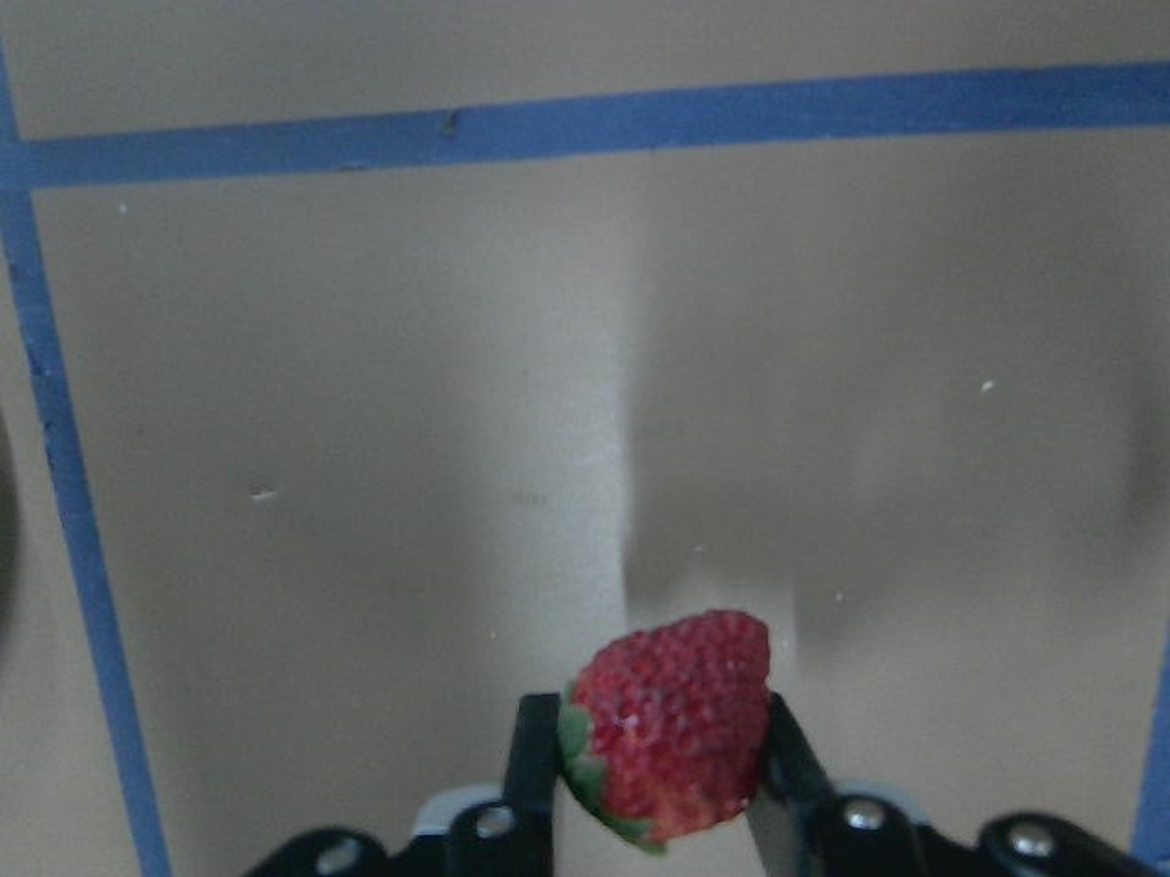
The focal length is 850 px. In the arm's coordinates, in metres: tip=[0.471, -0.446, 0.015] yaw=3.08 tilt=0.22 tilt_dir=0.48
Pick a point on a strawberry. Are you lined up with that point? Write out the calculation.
Strawberry: at (673, 717)
Where the gripper would land: (652, 746)
Offset right in the image ~ 0.006 m
Offset up in the image ~ 0.019 m
Image right, in the arm's axes = (cos(yaw), sin(yaw)) = (cos(3.08), sin(3.08)) = (-0.998, 0.062)
Image up, in the arm's axes = (-sin(yaw), cos(yaw)) = (-0.062, -0.998)
Move = offset right * image right + offset up * image up = 0.006 * (-0.998, 0.062) + 0.019 * (-0.062, -0.998) = (-0.007, -0.019) m
New position = tip + move = (0.471, -0.446) + (-0.007, -0.019) = (0.464, -0.465) m
Distance to move = sqrt((-0.007)**2 + (-0.019)**2) = 0.02025 m
Lined up (within 0.02 m)? 0.02025 >= 0.02, so no
